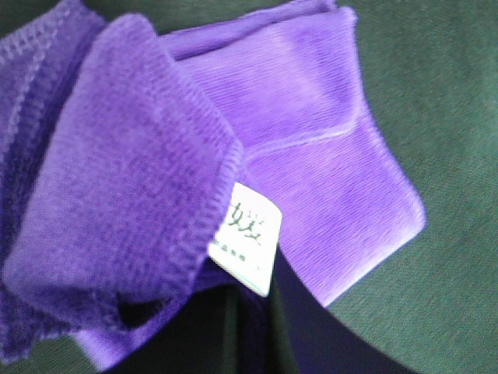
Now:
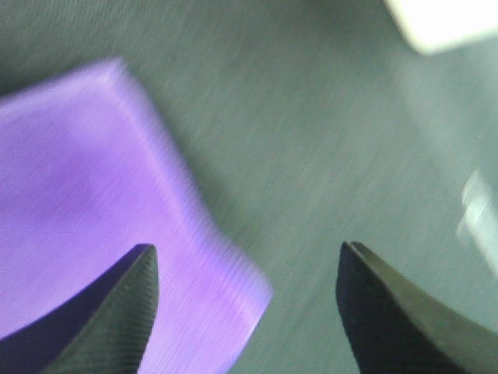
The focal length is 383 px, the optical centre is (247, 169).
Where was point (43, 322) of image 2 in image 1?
on the gripper
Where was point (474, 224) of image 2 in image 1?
out of view
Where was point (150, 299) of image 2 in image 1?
on the gripper
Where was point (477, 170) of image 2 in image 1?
out of view
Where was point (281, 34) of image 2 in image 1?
out of view
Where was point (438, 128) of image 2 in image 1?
out of view
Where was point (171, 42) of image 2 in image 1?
out of view
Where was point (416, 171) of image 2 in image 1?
out of view
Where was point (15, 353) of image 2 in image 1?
on the gripper
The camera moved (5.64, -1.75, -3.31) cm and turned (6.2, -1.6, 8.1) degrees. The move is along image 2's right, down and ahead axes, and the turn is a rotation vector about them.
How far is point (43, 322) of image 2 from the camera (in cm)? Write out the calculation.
Same point in image 1: it moves with the camera, so can't triangulate
Estimated depth ≈ 7.5 cm
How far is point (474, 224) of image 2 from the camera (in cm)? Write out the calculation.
Same point in image 1: out of view, so can't triangulate
Estimated depth ≈ 32.3 cm
